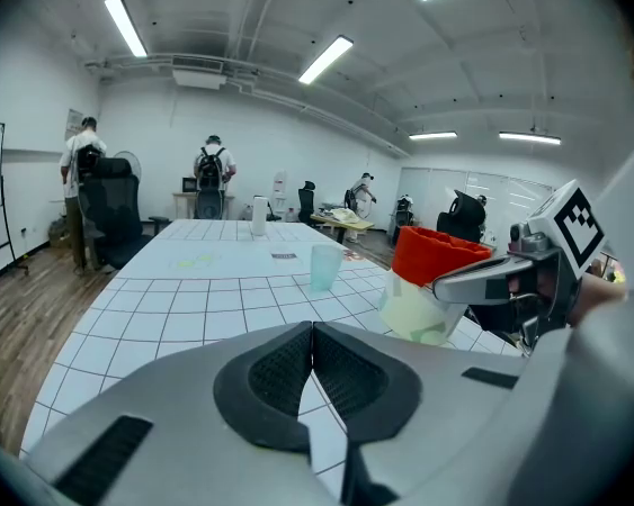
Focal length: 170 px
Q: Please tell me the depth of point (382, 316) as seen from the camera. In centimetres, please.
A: About 34.5 centimetres.
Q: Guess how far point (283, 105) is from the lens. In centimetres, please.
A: Its depth is about 293.8 centimetres.
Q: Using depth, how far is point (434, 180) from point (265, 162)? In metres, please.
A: I'd say 4.569 metres.
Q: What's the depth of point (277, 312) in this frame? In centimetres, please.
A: Approximately 31.7 centimetres.
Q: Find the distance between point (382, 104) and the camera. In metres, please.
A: Close to 3.306 metres.
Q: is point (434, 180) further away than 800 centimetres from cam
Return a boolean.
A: false
